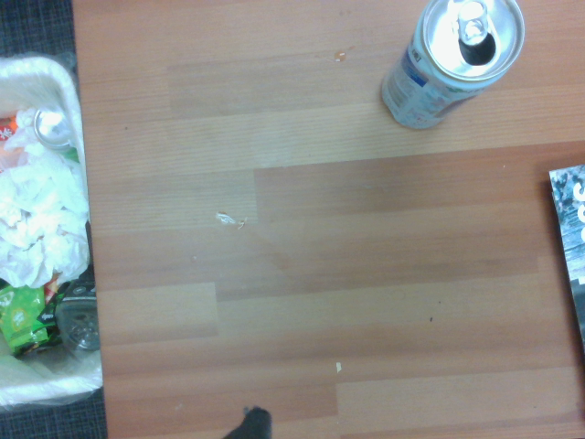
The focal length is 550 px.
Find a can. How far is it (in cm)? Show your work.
Pixel: (466, 43)
Opposite edges: (413, 36), (493, 82)
Span in pixels = √((493 - 413)² + (82 - 36)²) = 92 px
Real span ≈ 5.9 cm
Distance = focal length · real span / span in pixels = 550 · 5.9 / 92 = 35.3 cm
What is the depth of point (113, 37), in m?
0.503
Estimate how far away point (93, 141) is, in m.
0.500
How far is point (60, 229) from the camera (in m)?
0.809
